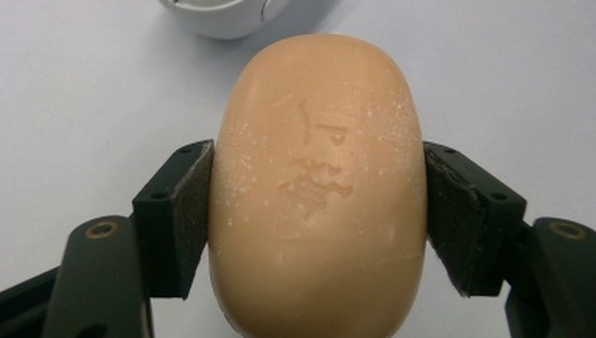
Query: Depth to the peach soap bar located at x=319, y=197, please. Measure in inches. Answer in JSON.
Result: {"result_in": 3.2}
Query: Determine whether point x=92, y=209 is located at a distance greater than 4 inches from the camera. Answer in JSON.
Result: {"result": true}
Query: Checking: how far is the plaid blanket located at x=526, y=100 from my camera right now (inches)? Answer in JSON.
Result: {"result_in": null}
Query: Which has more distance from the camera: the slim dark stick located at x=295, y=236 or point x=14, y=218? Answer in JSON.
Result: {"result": null}
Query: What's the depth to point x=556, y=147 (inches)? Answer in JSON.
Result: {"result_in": 8.0}
